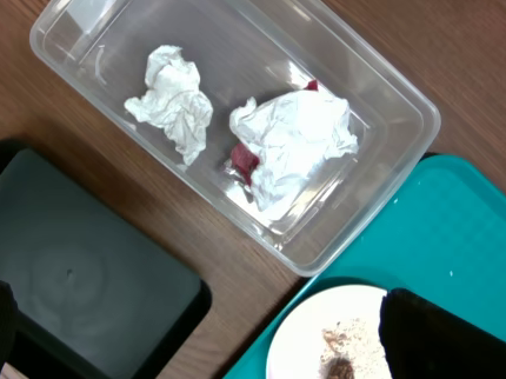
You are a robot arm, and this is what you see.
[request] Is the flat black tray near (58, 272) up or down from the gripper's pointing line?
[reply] down
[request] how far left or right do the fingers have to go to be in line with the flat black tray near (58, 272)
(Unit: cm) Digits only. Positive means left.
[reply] 15.4
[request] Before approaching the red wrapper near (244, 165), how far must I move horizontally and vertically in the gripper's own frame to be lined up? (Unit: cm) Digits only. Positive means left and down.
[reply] [-4.3, 9.3]
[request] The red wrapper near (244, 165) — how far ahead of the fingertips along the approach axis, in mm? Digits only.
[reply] 272
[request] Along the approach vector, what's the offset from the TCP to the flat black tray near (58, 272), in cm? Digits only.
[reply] 25.0
